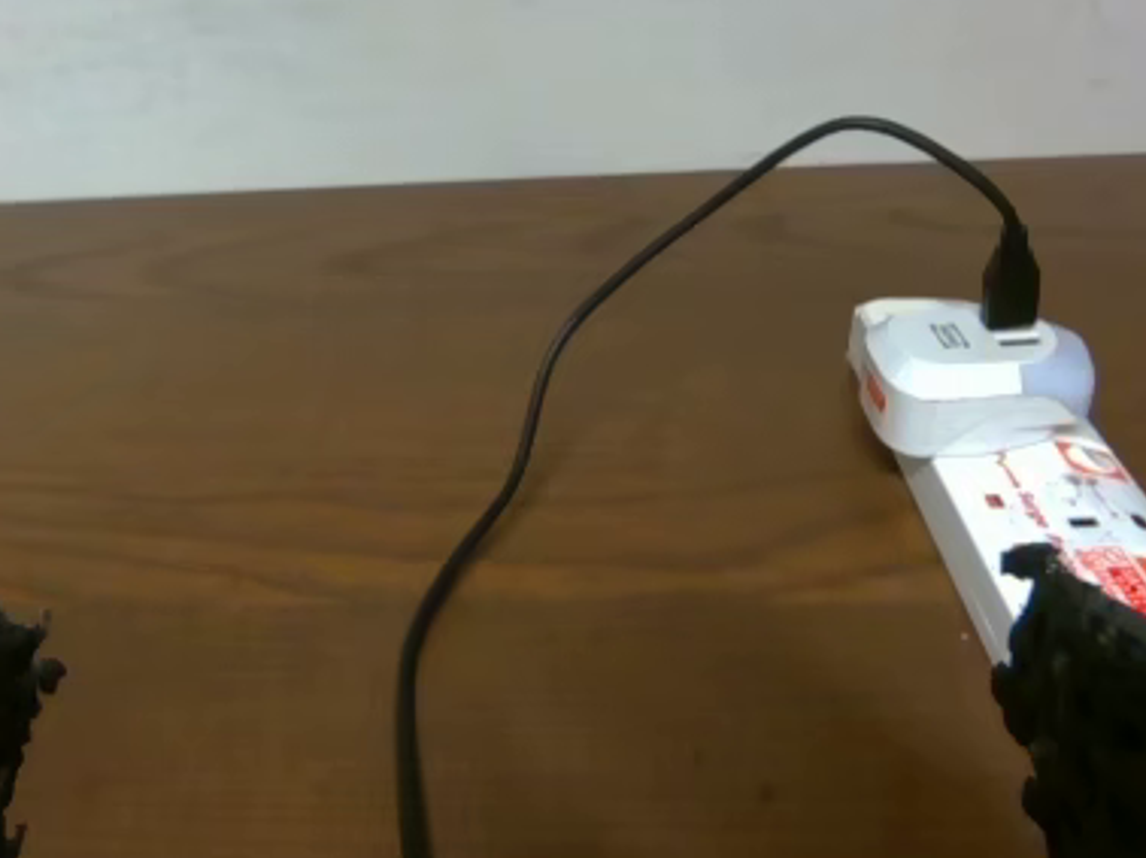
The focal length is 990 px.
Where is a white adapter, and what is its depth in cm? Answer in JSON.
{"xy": [974, 392], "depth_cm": 32.0}
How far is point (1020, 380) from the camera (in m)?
0.32
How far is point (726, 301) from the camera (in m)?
0.47
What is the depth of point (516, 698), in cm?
28.8
